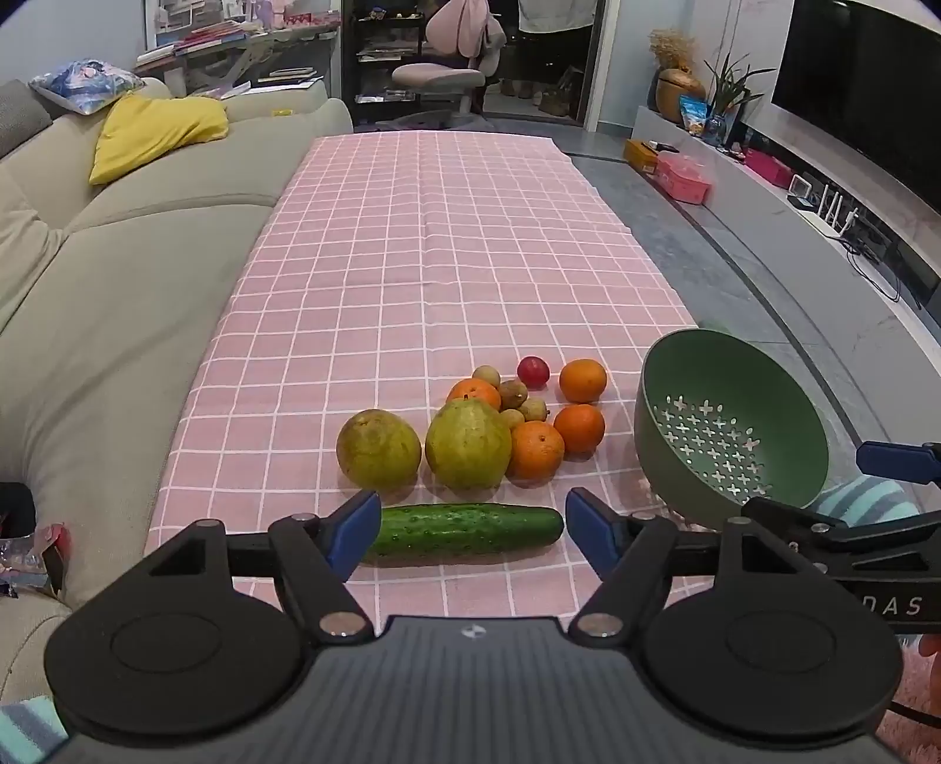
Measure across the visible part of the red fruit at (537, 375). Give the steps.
True span ≈ 3.5 cm
Edges: (522, 358), (546, 386)
Apparent span = √((546 − 522)² + (386 − 358)²) = 37 px
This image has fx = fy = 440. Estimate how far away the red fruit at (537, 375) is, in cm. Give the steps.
Distance from the camera = focal length × true span ÷ apparent span = 440 × 3.5 ÷ 37 = 41.6 cm
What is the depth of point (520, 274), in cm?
55.5
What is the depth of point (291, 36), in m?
1.252
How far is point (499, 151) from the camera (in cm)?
90.3
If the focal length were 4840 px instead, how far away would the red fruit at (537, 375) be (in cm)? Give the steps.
Distance from the camera = focal length × true span ÷ apparent span = 4840 × 3.5 ÷ 37 = 457.8 cm
